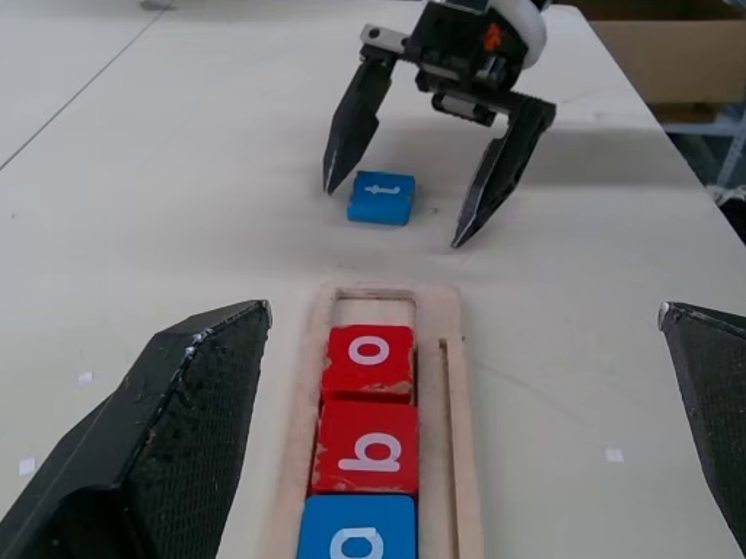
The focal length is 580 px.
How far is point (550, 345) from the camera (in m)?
0.225
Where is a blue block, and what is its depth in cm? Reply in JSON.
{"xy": [357, 550], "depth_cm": 15.3}
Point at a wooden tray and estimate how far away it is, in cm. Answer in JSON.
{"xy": [450, 553], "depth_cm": 15.8}
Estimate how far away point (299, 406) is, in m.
0.193
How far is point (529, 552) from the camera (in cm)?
16.3
